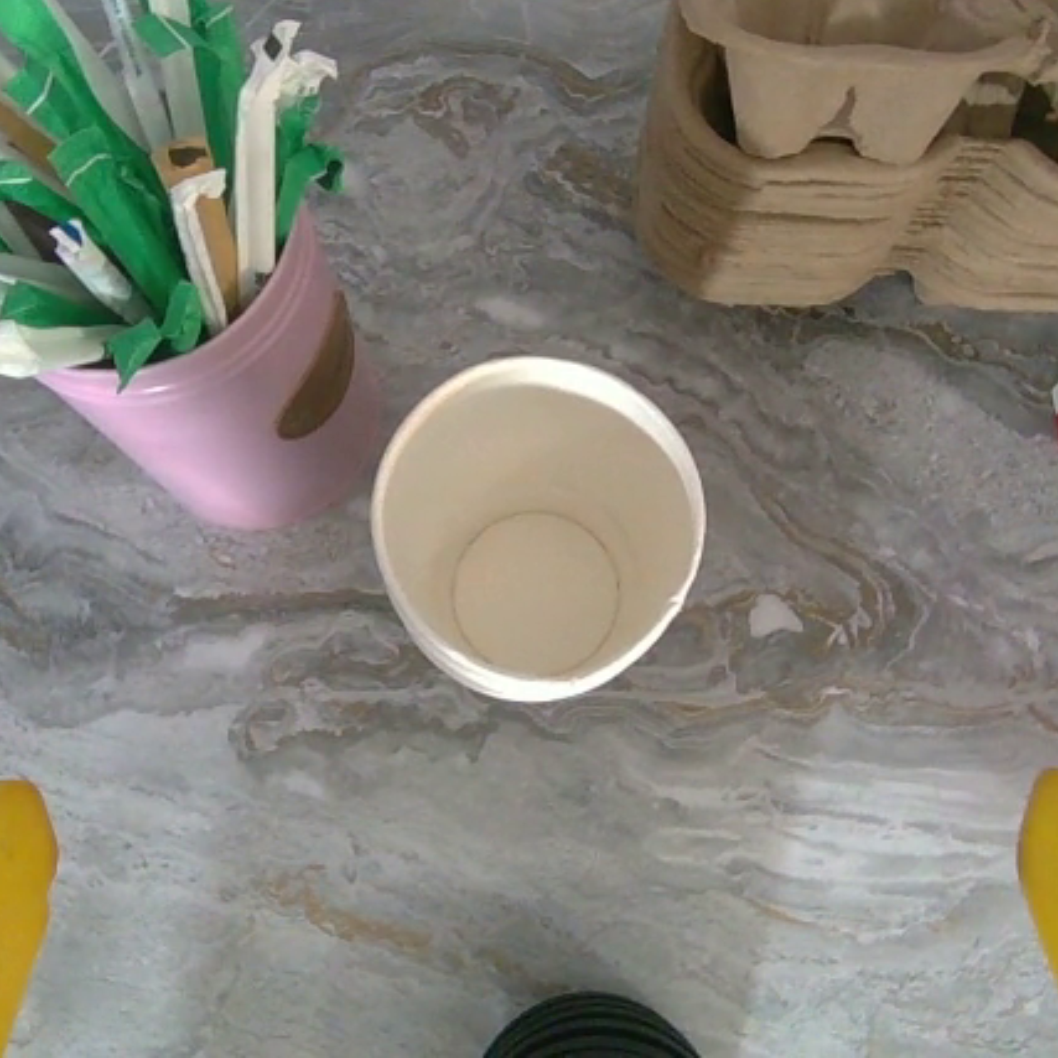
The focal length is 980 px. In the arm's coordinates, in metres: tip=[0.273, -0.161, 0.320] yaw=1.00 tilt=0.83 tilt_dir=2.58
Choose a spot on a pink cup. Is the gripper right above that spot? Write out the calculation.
Pink cup: at (251, 427)
Where the gripper would land: (540, 853)
Offset right in the image ~ -0.097 m
Offset up in the image ~ 0.134 m
Image right, in the arm's axes = (cos(yaw), sin(yaw)) = (cos(1.00), sin(1.00)) = (0.540, 0.841)
Image up, in the arm's axes = (-sin(yaw), cos(yaw)) = (-0.841, 0.540)
Move = offset right * image right + offset up * image up = -0.097 * (0.540, 0.841) + 0.134 * (-0.841, 0.540) = (-0.165, -0.009) m
Goal = tip + move = (0.273, -0.161) + (-0.165, -0.009) = (0.108, -0.170) m
Length of the move = sqrt((-0.165)**2 + (-0.009)**2) = 0.165 m
Lined up (within 0.02 m)? 0.165 >= 0.02, so no
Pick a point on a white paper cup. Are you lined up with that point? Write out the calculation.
White paper cup: at (538, 511)
Where the gripper would land: (540, 853)
Offset right in the image ~ 0.000 m
Offset up in the image ~ 0.118 m
Image right, in the arm's axes = (cos(yaw), sin(yaw)) = (cos(1.00), sin(1.00)) = (0.540, 0.841)
Image up, in the arm's axes = (-sin(yaw), cos(yaw)) = (-0.841, 0.540)
Move = offset right * image right + offset up * image up = 0.000 * (0.540, 0.841) + 0.118 * (-0.841, 0.540) = (-0.099, 0.064) m
Goal = tip + move = (0.273, -0.161) + (-0.099, 0.064) = (0.174, -0.097) m
Length of the move = sqrt((-0.099)**2 + 0.064**2) = 0.118 m
Lined up (within 0.02 m)? 0.118 >= 0.02, so no
